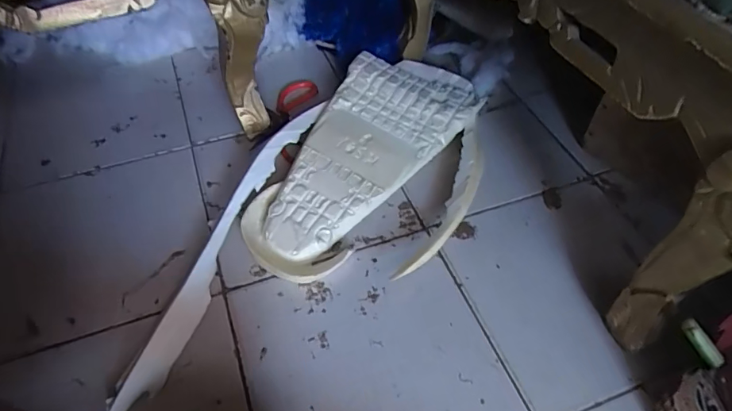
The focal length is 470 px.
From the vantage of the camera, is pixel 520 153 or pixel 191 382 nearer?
pixel 191 382

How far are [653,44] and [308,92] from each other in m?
0.593

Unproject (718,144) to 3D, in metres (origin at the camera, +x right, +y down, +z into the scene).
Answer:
(0.290, -0.050, 0.390)

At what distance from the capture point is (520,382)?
0.569m

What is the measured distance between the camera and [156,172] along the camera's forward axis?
0.772 metres

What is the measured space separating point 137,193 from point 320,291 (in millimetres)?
348

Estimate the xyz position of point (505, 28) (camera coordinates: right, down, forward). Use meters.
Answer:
(0.287, -0.364, 0.975)

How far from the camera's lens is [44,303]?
62.8 cm

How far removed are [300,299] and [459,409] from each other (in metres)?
0.239

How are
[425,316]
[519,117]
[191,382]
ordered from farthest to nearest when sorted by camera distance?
[519,117] > [425,316] > [191,382]

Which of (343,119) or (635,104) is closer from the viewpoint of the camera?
(635,104)

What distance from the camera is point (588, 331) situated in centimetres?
61.3

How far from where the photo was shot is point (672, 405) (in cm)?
51.5

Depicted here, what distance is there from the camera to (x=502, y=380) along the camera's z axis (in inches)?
22.33

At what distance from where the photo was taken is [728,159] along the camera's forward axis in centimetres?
38.4

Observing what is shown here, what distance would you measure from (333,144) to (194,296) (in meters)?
0.304

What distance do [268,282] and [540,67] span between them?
66.5 cm

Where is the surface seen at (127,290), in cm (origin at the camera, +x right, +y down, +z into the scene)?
(-31.8, 11.4, 63.1)

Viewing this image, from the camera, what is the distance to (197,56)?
93.9 cm

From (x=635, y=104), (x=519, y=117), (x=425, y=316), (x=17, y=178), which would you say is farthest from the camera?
(x=519, y=117)

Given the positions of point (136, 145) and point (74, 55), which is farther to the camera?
point (74, 55)

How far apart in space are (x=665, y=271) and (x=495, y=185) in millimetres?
403

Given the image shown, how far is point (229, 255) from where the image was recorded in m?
0.656
